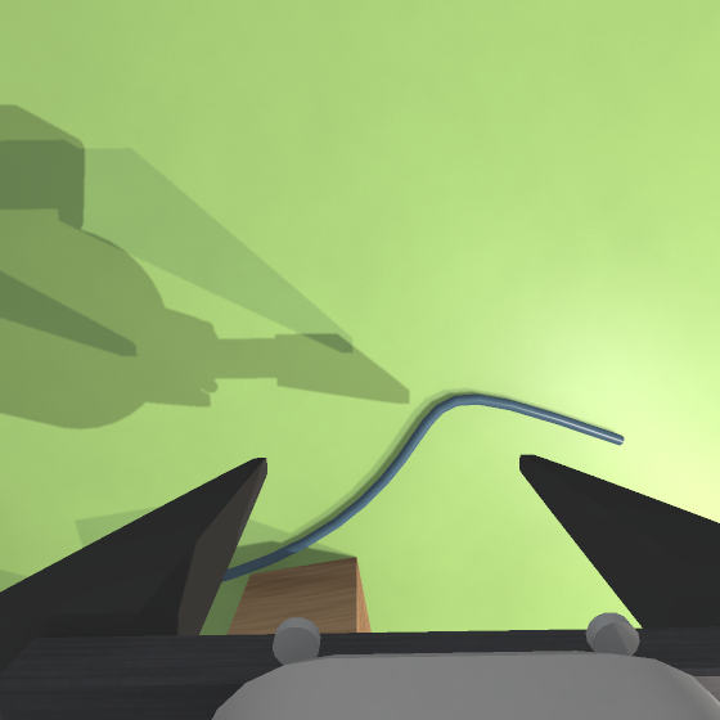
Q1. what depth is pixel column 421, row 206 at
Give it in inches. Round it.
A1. Its depth is about 5 inches.

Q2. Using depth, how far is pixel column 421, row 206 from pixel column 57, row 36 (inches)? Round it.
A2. Around 5 inches.

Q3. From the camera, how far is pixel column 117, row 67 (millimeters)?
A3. 127 millimeters, roughly.

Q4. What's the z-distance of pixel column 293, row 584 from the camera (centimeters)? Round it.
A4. I'd estimate 15 centimeters.

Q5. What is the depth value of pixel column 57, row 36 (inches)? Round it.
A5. 5 inches from the camera.

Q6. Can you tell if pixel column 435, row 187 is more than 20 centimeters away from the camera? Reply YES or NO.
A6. NO

